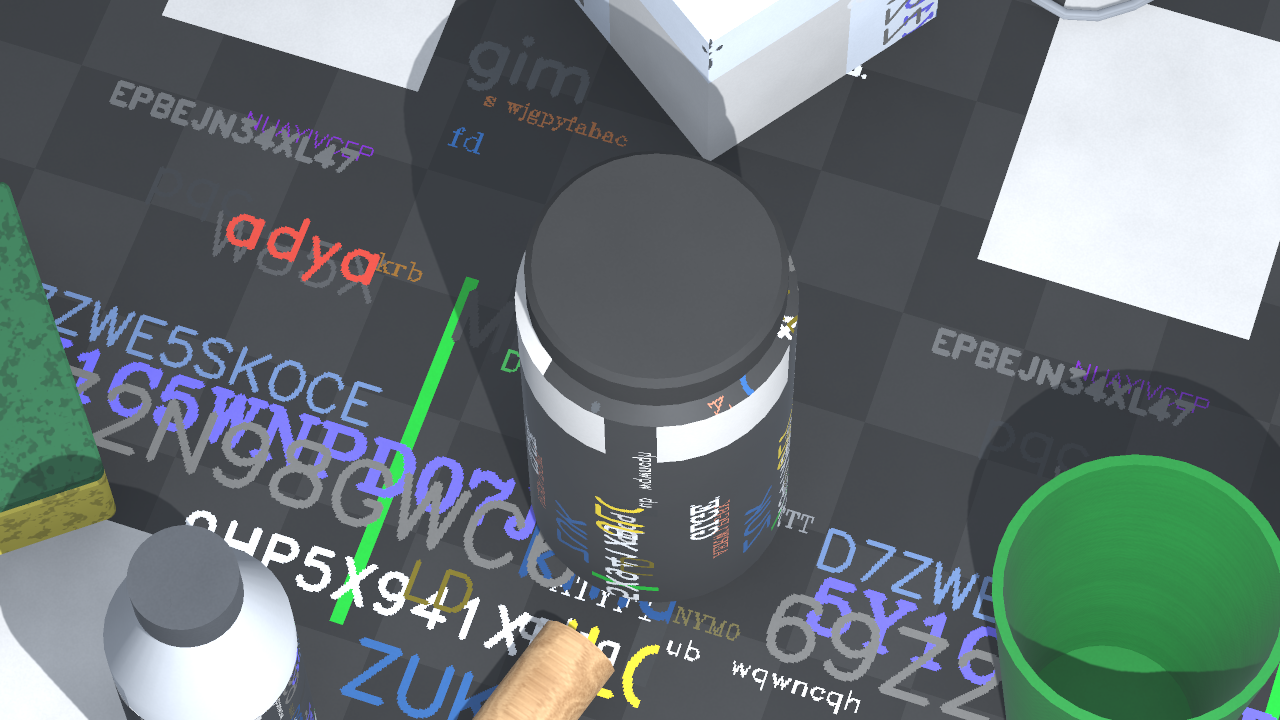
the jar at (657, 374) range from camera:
1106 millimetres
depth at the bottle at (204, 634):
1109 millimetres
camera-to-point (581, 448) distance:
1150 millimetres
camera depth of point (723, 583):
1237 millimetres
